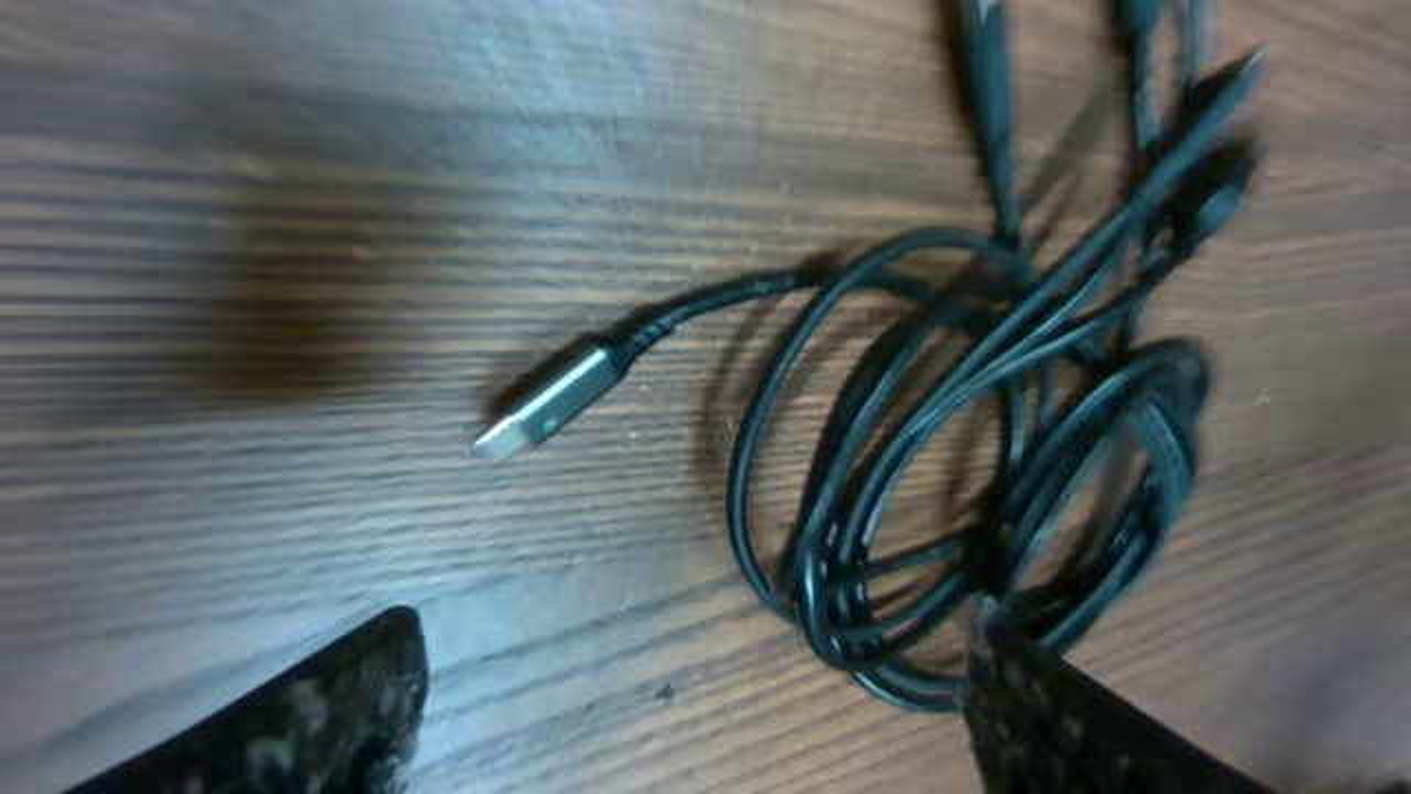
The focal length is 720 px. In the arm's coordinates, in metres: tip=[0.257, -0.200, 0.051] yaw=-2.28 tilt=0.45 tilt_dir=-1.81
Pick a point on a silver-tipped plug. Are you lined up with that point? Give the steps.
Silver-tipped plug: at (585, 371)
Going straight down, the gripper lands at: (584, 487)
Error right in the image ≈ 0.001 m
Error up in the image ≈ 0.025 m
Image right, in the arm's axes = (cos(yaw), sin(yaw)) = (cos(-2.28), sin(-2.28)) = (-0.651, -0.759)
Image up, in the arm's axes = (-sin(yaw), cos(yaw)) = (0.759, -0.651)
Move = error right * image right + error up * image up = 0.001 * (-0.651, -0.759) + 0.025 * (0.759, -0.651) = (0.018, -0.017) m
Target = tip + move = (0.257, -0.200) + (0.018, -0.017) = (0.275, -0.217) m
Length of the move = sqrt(0.018^2 + (-0.017)^2) = 0.025 m
Lined up (within 0.02 m)? 0.025 >= 0.02, so no
